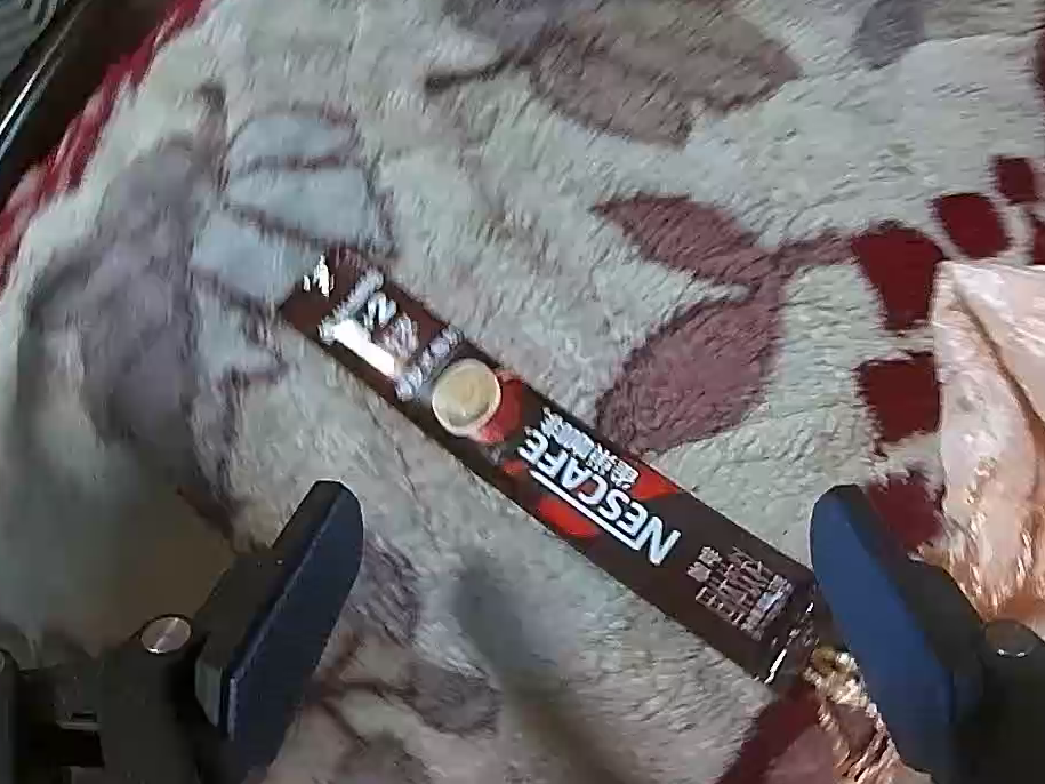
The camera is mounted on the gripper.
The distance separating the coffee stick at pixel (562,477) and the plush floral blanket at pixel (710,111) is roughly 10.5cm.
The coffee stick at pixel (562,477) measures 2.3cm across.
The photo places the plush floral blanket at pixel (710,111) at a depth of 18.6cm.
